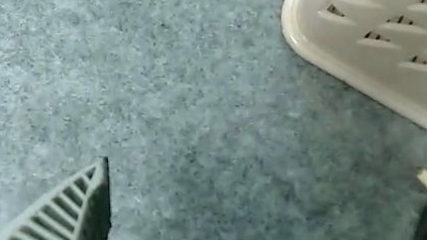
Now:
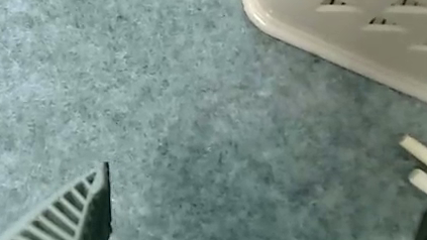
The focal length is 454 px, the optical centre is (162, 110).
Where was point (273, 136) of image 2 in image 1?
[297, 156]
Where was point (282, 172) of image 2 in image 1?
[303, 192]
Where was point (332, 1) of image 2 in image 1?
[377, 37]
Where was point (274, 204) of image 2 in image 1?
[291, 221]
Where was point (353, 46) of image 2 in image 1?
[385, 80]
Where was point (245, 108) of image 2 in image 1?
[274, 126]
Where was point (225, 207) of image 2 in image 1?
[245, 219]
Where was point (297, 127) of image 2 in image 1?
[321, 150]
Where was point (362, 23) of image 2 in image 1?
[400, 60]
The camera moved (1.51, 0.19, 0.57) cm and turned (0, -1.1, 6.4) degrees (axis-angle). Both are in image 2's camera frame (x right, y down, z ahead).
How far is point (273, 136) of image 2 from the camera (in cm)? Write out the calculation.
Same point in image 1: (297, 156)
Lens distortion: small
With the camera's turn undone = (297, 156) rotated by (0, 1.1, -6.4) degrees = (311, 140)
Disparity in x = 311 − 273 = 38 px
Pixels from centre = 311 − 162 = 149 px
Depth = (focal length × move right − pixels from centre × move ahead) ÷ disparity = (454 × 1.51 − 149 × 0.57) ÷ 38 = (685.54 − 84.93) ÷ 38 = 600.61 ÷ 38 = 15.8 cm
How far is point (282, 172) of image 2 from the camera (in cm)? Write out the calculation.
Same point in image 1: (303, 192)
Lens distortion: small
With the camera's turn undone = (303, 192) rotated by (0, 1.1, -6.4) degrees = (321, 176)
Disparity in x = 321 − 282 = 39 px
Pixels from centre = 321 − 162 = 159 px
Depth = (focal length × move right − pixels from centre × move ahead) ÷ disparity = (454 × 1.51 − 159 × 0.57) ÷ 39 = (685.54 − 90.63) ÷ 39 = 594.91 ÷ 39 = 15.3 cm
